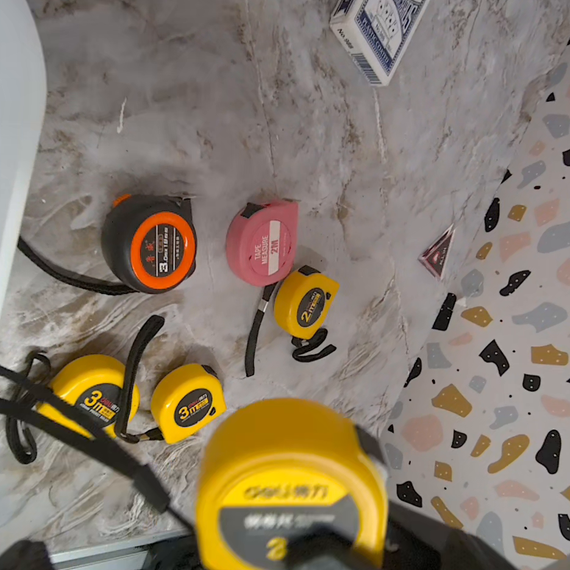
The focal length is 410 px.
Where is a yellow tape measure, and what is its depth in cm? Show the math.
Pixel: (293, 477)
Endpoints: (199, 492), (385, 492)
Apparent span = 385 - 199 = 186 px
True span ≈ 5.0 cm
Distance = focal length * true span / apparent span = 410 * 5.0 / 186 = 11.0 cm
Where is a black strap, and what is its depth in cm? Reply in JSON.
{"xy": [90, 284], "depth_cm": 26.2}
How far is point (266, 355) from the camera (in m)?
0.39
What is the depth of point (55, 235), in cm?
24.3
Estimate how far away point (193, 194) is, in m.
0.28
